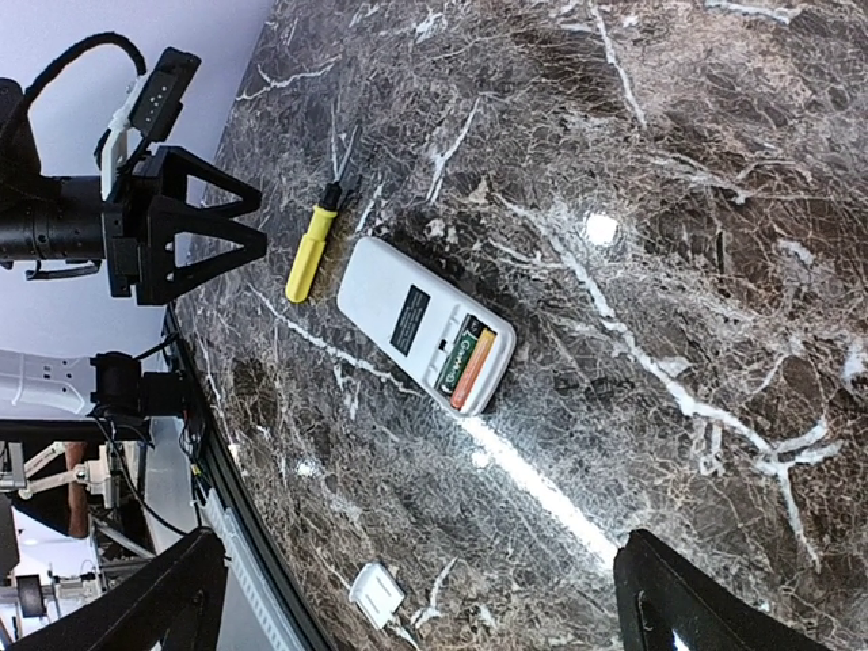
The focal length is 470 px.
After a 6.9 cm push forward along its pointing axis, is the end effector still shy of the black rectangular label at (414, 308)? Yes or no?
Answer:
Yes.
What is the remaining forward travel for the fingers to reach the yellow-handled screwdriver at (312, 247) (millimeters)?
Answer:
275 mm more.
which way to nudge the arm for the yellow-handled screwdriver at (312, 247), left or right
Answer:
My answer: left.
